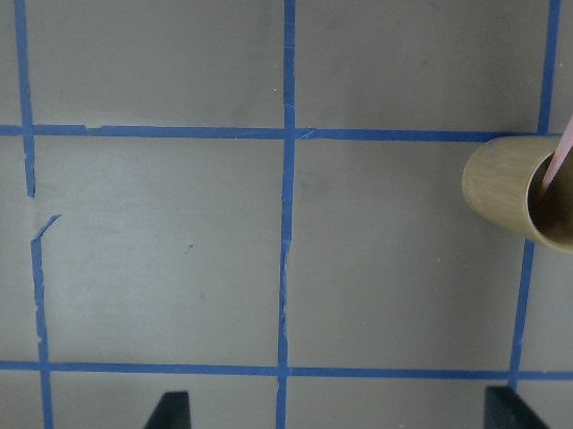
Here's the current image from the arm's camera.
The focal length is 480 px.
### How far away from the viewer does the tan wooden cylinder @ (514, 188) sit in cm? Digits only.
34.7

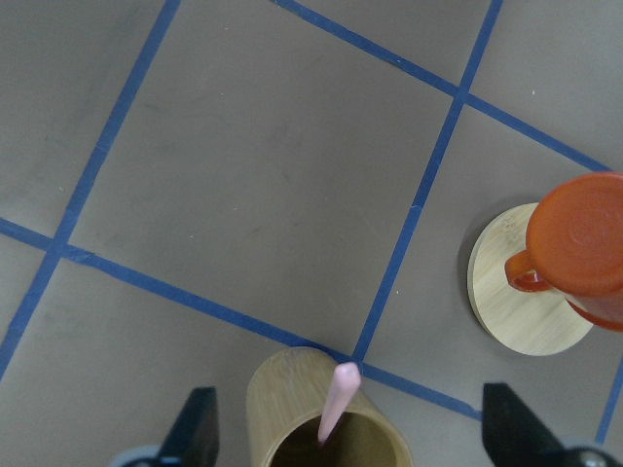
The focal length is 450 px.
### How far away from the viewer does the pink chopstick @ (333, 402) sit in cm? Digits only.
16.9

